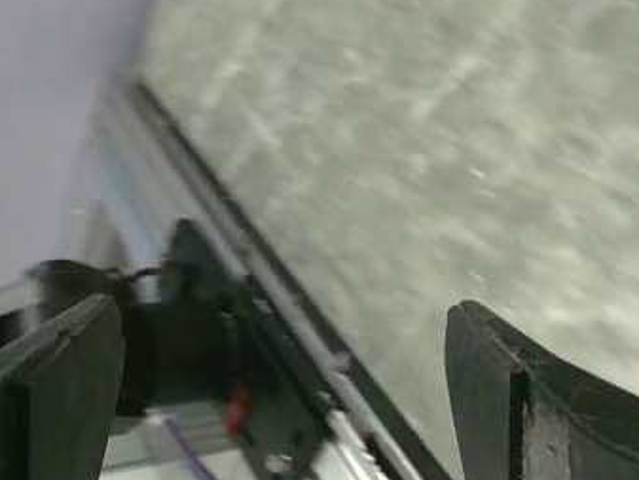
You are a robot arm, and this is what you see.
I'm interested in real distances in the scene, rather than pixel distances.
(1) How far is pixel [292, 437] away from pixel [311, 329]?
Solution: 2.4 inches.
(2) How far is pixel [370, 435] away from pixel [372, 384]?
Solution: 1.0 inches.
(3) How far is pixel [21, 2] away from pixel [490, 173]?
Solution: 16.6 inches.
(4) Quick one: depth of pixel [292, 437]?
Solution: 16.3 inches.
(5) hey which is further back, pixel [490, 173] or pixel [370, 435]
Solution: Pixel [370, 435].
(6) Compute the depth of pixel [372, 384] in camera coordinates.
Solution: 14.8 inches.
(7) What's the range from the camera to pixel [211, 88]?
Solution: 20.0 inches.
